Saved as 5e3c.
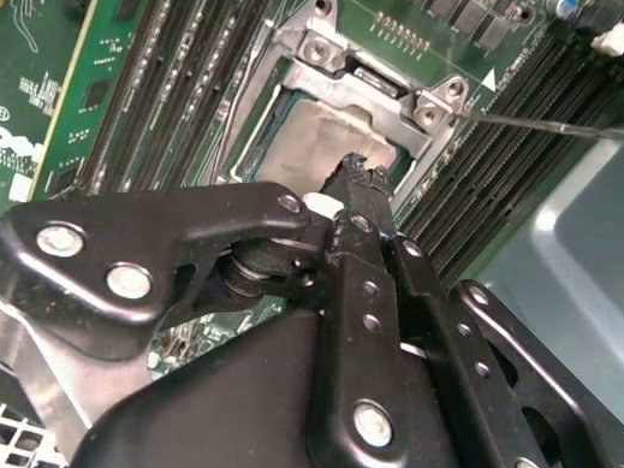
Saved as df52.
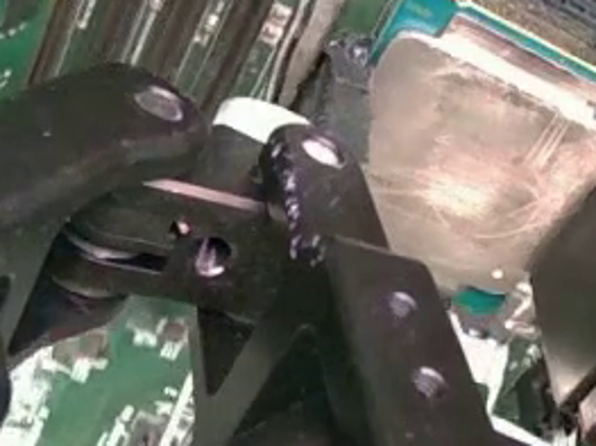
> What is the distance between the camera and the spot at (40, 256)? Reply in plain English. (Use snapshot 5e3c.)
Relative to the camera, the spot at (40, 256) sits at a depth of 6.5 centimetres.
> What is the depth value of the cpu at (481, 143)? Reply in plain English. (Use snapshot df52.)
The cpu at (481, 143) lies at roughly 14.1 centimetres from the camera.
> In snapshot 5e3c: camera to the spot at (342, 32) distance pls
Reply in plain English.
The camera sees the spot at (342, 32) at a depth of 15.9 centimetres.
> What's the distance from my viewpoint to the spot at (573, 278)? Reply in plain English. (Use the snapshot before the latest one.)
The distance between the camera and the spot at (573, 278) comes out to 17.3 centimetres.
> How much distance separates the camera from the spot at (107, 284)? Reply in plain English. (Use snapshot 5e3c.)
Along the camera's viewing axis, the spot at (107, 284) is 6.7 centimetres out.
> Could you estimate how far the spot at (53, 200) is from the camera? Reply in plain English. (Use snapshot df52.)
The spot at (53, 200) sits 8.7 centimetres from the camera.
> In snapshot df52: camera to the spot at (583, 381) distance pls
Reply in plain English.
Along the camera's viewing axis, the spot at (583, 381) is 12.5 centimetres out.
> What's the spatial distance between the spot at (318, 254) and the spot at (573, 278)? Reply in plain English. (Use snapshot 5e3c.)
The actual distance between the spot at (318, 254) and the spot at (573, 278) is close to 11.4 centimetres.
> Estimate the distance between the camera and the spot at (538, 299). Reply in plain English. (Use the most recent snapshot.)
The scene depth at the spot at (538, 299) is 14.6 centimetres.
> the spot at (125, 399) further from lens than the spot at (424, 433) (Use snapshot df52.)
yes
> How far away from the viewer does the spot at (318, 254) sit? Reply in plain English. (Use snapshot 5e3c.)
The camera sees the spot at (318, 254) at a depth of 11.2 centimetres.
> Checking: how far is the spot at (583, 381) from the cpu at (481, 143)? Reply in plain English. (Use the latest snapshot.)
The direct distance between the spot at (583, 381) and the cpu at (481, 143) works out to 4.1 centimetres.
